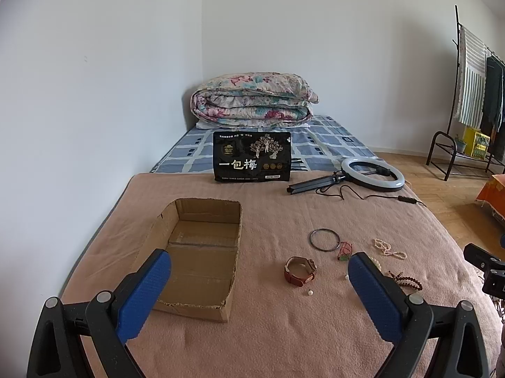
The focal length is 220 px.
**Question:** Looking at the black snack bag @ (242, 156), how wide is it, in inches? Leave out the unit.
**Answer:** 6

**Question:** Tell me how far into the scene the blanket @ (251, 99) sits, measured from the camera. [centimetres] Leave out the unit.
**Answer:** 116

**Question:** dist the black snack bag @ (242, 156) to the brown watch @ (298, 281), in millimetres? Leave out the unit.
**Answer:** 406

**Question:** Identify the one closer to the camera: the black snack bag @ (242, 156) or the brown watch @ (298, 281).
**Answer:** brown watch

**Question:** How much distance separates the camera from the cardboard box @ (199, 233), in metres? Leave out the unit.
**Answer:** 0.46

